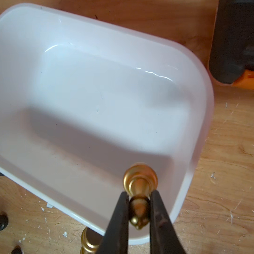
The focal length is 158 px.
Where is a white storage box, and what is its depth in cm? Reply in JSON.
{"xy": [0, 119], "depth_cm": 20.5}
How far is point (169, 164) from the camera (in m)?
0.19
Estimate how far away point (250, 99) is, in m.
0.17
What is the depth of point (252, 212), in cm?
16.9
